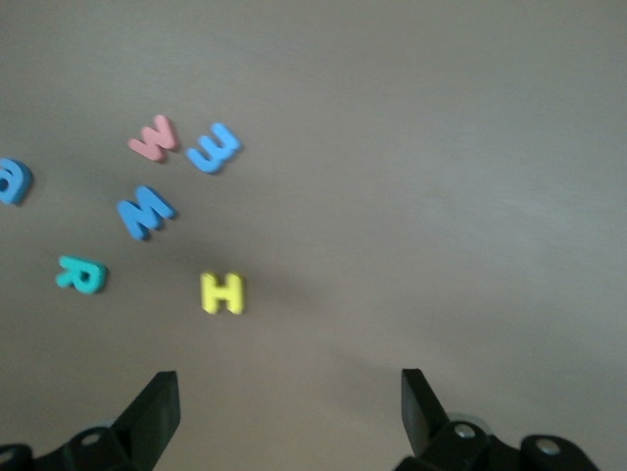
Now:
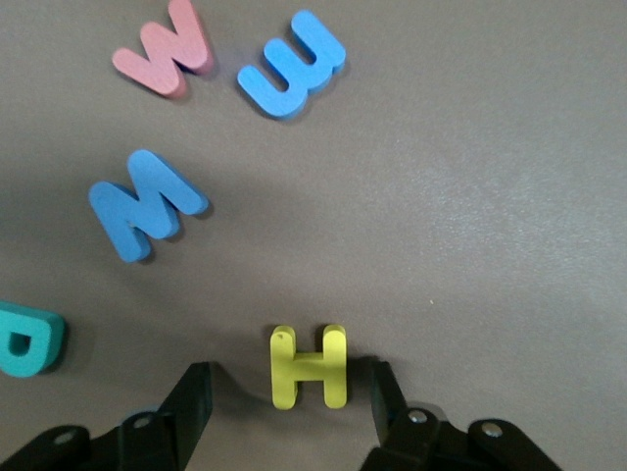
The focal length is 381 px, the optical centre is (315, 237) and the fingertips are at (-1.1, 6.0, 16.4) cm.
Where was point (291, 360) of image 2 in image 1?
[212, 288]
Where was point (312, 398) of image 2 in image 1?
[225, 308]
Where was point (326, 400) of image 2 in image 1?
[231, 310]
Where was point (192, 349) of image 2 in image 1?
[168, 283]
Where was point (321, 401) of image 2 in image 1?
[229, 310]
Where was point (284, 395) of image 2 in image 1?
[209, 307]
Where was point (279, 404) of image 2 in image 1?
[207, 310]
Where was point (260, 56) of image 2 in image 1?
[197, 143]
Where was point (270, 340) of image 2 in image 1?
[201, 279]
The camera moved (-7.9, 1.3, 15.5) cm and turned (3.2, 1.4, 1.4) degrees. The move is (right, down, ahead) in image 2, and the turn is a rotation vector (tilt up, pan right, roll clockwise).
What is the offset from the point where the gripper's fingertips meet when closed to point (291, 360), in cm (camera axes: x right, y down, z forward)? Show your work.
In image 1: (212, 288)
Lens distortion: small
With the camera's turn undone = (212, 288) rotated by (-3.2, -1.4, -1.4) degrees = (202, 313)
Disparity in x = 202 − 291 = -89 px
Pixels from centre = 202 − 315 = -113 px
Depth = (focal length × move right − pixels from centre × move ahead) ÷ disparity = (381 × (-7.9) − (-113) × 15.5) ÷ (-89) = (-3009.9 − (-1751.5)) ÷ (-89) = -1258.4 ÷ (-89) = 14.1 cm
Right of the camera = (x − centre x) × depth ÷ focal length = (291 − 315) × 14.1 ÷ 381 = -0.9 cm
Down from the camera = (y − centre y) × depth ÷ focal length = (360 − 237) × 14.1 ÷ 381 = 4.6 cm
Offset = (right, down, depth) − fingertips = (-0.9, 4.6, 14.1) − (-1.1, 6.0, 16.4) = (0.2, -1.4, -2.3) cm
If I closed now, would that point be between the fingertips? maybe
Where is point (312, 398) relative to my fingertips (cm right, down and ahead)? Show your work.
In image 1: (225, 308)
Lens distortion: small
With the camera's turn undone = (225, 308) rotated by (-3.2, -1.4, -1.4) degrees = (216, 333)
Disparity in x = 216 − 312 = -96 px
Pixels from centre = 216 − 315 = -99 px
Depth = (focal length × move right − pixels from centre × move ahead) ÷ disparity = (381 × (-7.9) − (-99) × 15.5) ÷ (-96) = (-3009.9 − (-1534.5)) ÷ (-96) = -1475.4 ÷ (-96) = 15.4 cm
Right of the camera = (x − centre x) × depth ÷ focal length = (312 − 315) × 15.4 ÷ 381 = -0.1 cm
Down from the camera = (y − centre y) × depth ÷ focal length = (398 − 237) × 15.4 ÷ 381 = 6.5 cm
Offset = (right, down, depth) − fingertips = (-0.1, 6.5, 15.4) − (-1.1, 6.0, 16.4) = (1.0, 0.5, -1.0) cm
If I closed now, would that point be between the fingertips? yes
